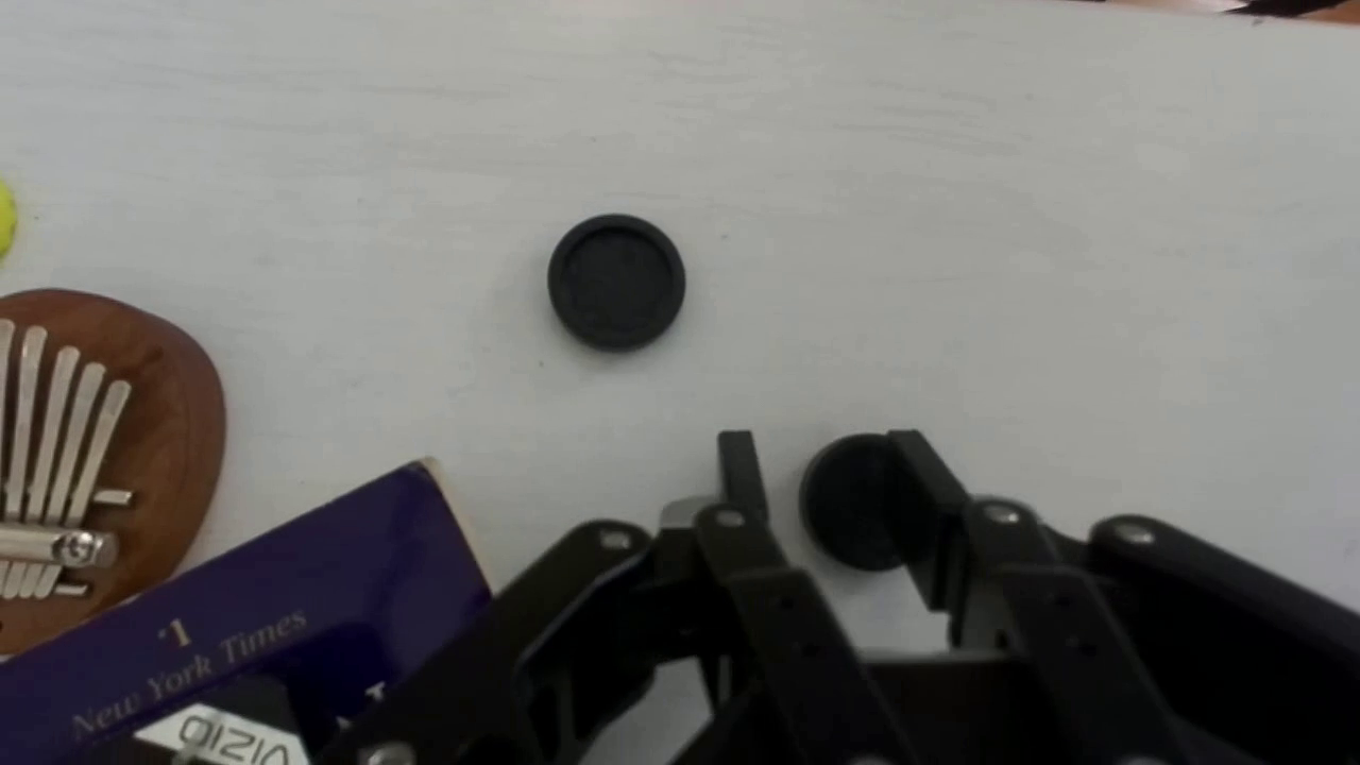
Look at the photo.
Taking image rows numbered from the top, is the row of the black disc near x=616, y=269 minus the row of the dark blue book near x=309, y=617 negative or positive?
Negative.
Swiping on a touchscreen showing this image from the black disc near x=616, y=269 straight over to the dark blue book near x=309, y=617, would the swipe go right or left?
Left.
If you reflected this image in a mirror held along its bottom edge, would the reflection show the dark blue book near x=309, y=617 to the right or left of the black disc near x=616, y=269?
Left.
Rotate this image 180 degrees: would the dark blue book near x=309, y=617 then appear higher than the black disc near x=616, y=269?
Yes.
